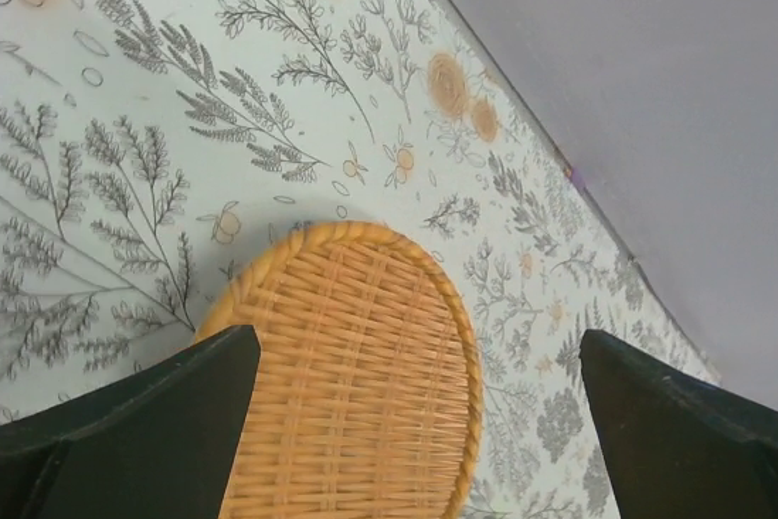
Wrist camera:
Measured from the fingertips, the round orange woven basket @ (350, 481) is 13.2 cm away.
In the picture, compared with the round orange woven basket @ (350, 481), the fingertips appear higher.
